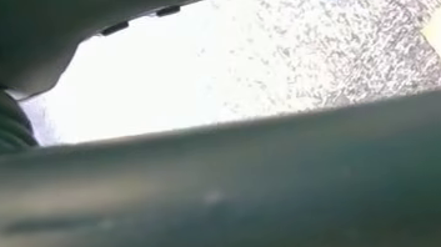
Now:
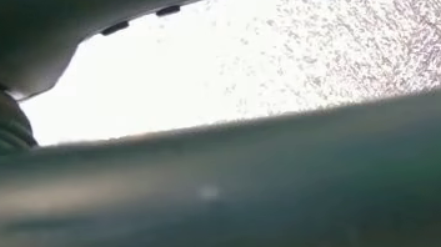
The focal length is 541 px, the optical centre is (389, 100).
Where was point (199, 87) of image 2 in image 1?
[167, 49]
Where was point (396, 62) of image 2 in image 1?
[365, 40]
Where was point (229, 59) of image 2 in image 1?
[199, 23]
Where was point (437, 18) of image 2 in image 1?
out of view
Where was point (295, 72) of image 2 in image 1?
[265, 42]
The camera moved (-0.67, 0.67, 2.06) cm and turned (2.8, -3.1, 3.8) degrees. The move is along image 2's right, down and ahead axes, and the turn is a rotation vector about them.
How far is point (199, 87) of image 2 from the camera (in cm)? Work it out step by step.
In image 1: (167, 49)
Lens distortion: small
Without the rotation = (167, 49) rotated by (-2.8, 3.1, -3.8) degrees = (199, 90)
Shift in y = 90 - 87 = 3 px, too small to triangulate
Depth by eye ≈ 129.1 cm
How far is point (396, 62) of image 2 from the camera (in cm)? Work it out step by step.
In image 1: (365, 40)
Lens distortion: small
Without the rotation = (365, 40) rotated by (-2.8, 3.1, -3.8) degrees = (391, 67)
Shift in x = 391 - 396 = -5 px, too small to triangulate
Depth by eye ≈ 81.3 cm
